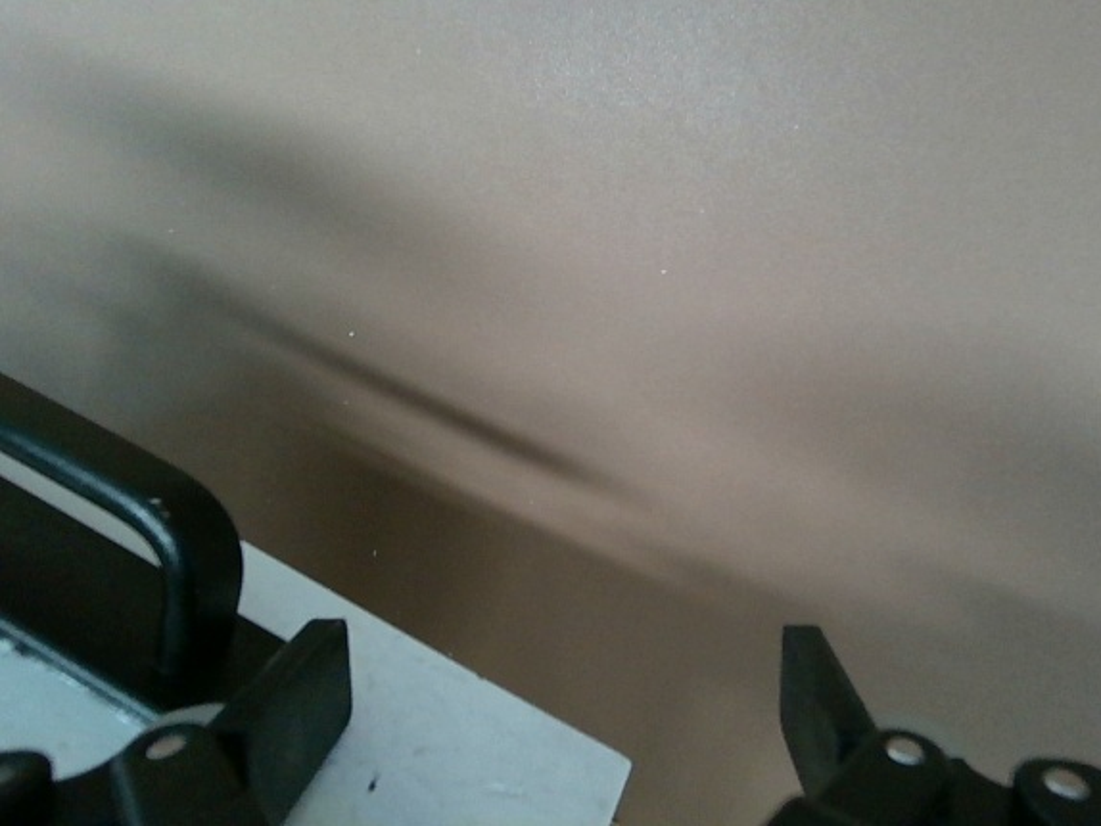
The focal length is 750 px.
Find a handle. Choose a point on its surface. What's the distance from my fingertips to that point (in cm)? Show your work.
Where the fingertips would meet: at (569, 639), depth ≈ 16.4 cm
Handle: at (52, 441), depth ≈ 14.3 cm
Forward = object depth - fingertip depth = 14.3 - 16.4 = -2.1 cm
Right of the fingertips ≈ -10.0 cm
Down from the fingertips ≈ -4.6 cm
Total distance = √(forward² + right² + down²) = √((-2.1)² + (-10.0)² + (-4.6)²) = 11.2 cm
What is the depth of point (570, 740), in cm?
16.2
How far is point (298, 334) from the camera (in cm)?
30.0
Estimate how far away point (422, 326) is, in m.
0.283
